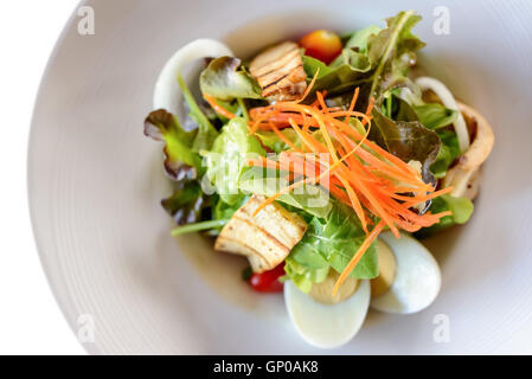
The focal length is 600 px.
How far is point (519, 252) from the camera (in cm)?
30.5
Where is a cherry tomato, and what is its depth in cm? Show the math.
Location: (321, 45)
Edge pixels: (300, 40), (340, 50)
Span in pixels = sqrt((340 - 300)**2 + (50 - 40)**2) = 41 px
Actual span ~ 2.2 cm
Distance from the camera = focal length * actual span / span in pixels = 600 * 2.2 / 41 = 32.2 cm
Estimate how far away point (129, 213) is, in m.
0.302
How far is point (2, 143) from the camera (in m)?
0.353
